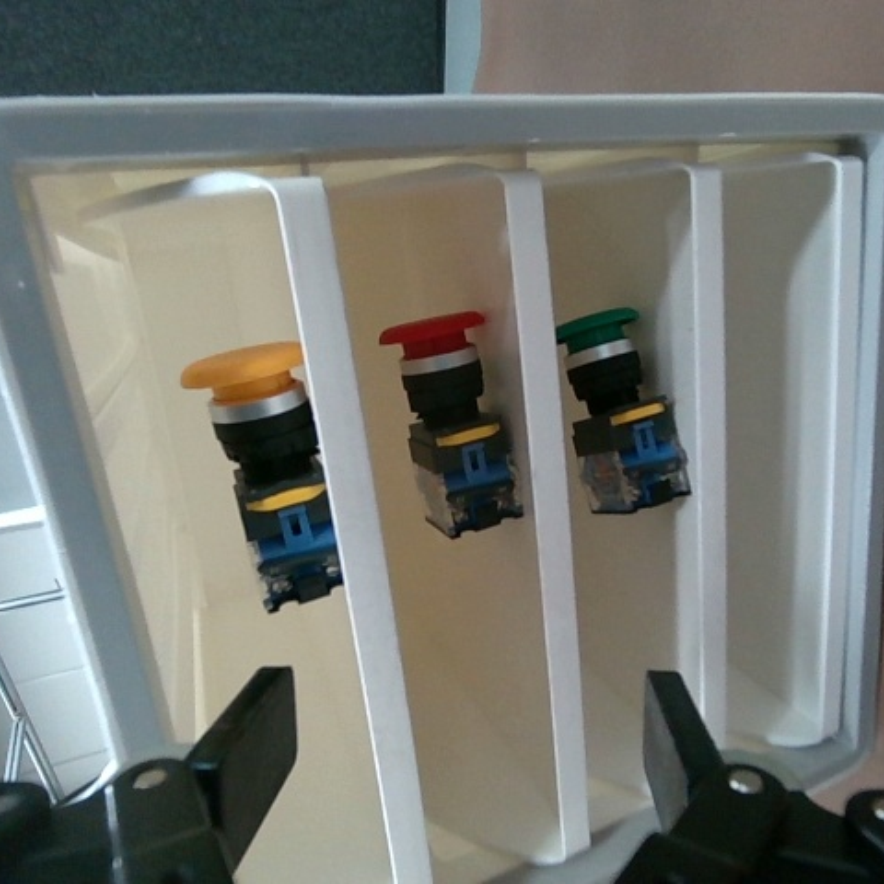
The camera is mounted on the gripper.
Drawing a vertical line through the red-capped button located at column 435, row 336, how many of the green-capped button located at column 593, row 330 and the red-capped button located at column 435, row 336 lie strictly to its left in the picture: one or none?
none
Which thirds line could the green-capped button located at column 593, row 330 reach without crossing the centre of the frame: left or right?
right
